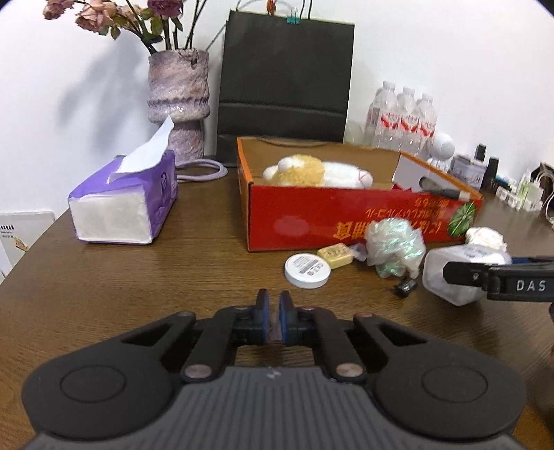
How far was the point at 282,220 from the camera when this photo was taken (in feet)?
0.777

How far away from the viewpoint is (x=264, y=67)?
1.359ft

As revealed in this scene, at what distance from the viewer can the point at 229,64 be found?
400mm

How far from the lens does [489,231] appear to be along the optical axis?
27.3cm

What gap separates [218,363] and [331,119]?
1.637 ft

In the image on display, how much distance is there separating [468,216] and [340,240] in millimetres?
202

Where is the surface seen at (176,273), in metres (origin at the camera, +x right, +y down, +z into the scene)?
(-0.088, 0.036, 0.218)

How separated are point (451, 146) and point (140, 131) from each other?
81.6cm

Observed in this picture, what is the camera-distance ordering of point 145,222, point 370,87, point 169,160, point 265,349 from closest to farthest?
point 265,349 → point 145,222 → point 169,160 → point 370,87

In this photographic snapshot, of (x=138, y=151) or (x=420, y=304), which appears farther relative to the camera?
(x=138, y=151)

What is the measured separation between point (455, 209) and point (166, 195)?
14.31 inches

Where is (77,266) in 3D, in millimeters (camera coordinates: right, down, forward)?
(-203, 34, 207)

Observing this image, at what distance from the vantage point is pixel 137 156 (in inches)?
9.62

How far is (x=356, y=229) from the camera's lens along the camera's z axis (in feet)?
0.849

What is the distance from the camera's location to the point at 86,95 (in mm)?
461

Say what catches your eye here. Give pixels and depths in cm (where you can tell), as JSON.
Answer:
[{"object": "white round tin", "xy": [307, 269], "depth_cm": 22.3}, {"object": "black paper bag", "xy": [284, 87], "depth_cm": 43.6}, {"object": "iridescent wrapper ball", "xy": [395, 248], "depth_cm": 20.6}, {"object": "purple tissue box", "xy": [125, 204], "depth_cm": 22.1}, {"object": "small clear packet", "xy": [275, 331]}, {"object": "yellow block", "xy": [335, 256], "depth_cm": 24.0}]

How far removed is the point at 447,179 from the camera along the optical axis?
0.346m

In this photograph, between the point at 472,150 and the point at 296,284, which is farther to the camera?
the point at 472,150
